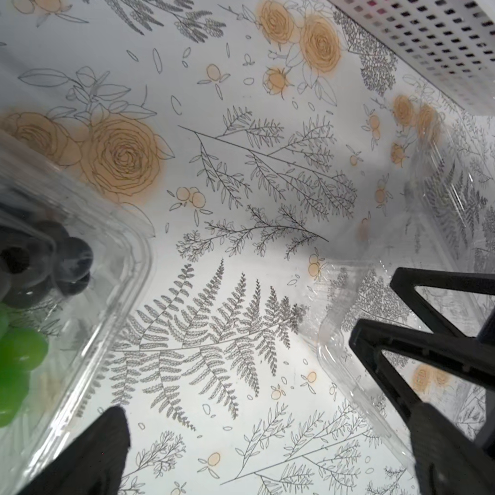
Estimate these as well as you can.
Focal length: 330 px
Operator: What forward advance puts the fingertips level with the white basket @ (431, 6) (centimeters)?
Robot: approximately 19.1 cm
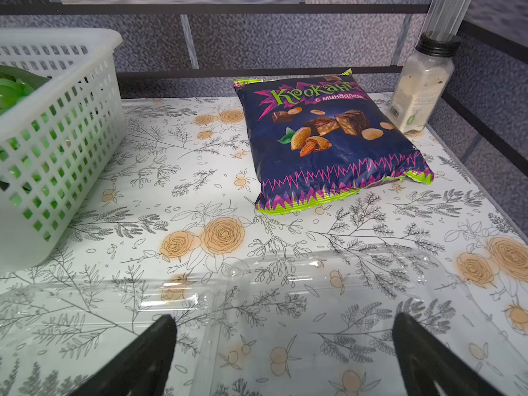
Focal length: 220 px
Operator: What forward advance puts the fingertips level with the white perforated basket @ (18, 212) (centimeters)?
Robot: approximately 6.9 cm
